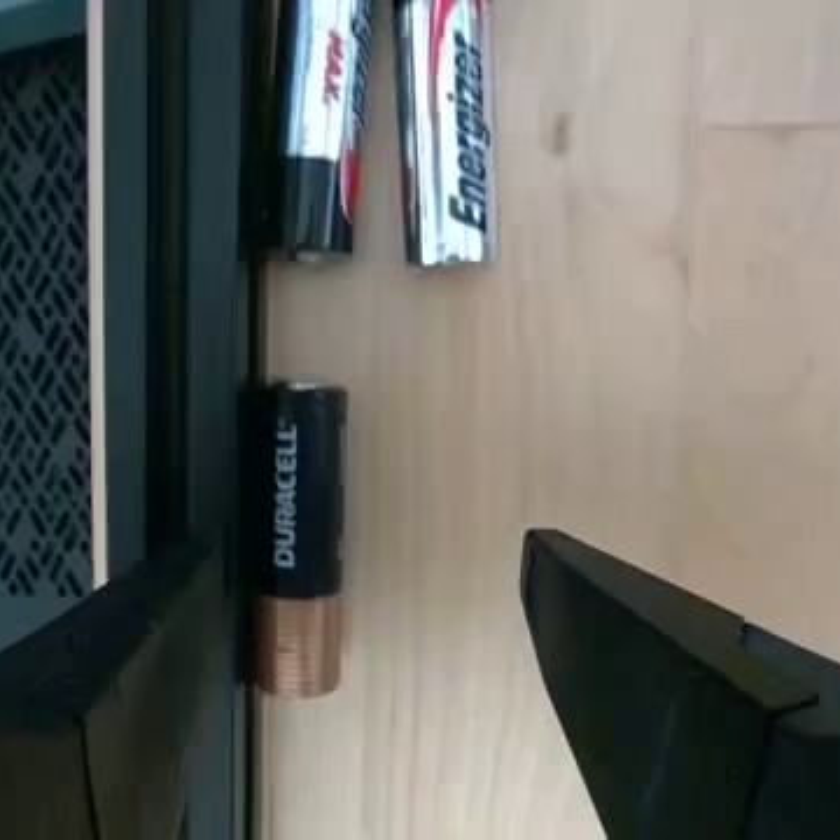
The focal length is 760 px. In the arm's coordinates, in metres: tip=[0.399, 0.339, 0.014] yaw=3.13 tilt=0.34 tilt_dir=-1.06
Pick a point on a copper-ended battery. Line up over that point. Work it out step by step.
Copper-ended battery: at (295, 568)
Going straight down, the gripper lands at: (398, 541)
Offset right in the picture ≈ -0.014 m
Offset up in the picture ≈ -0.002 m
Picture right, in the arm's axes = (cos(yaw), sin(yaw)) = (cos(3.13), sin(3.13)) = (-1.000, 0.012)
Picture up, in the arm's axes = (-sin(yaw), cos(yaw)) = (-0.012, -1.000)
Move = offset right × picture right + offset up × picture up = -0.014 × (-1.000, 0.012) + (-0.002) × (-0.012, -1.000) = (0.014, 0.002) m
Target = tip + move = (0.399, 0.339) + (0.014, 0.002) = (0.413, 0.341) m
Length of the move = √(0.014² + 0.002²) = 0.014 m
Lined up to begin with (within 0.02 m)? 0.014 < 0.02, so yes
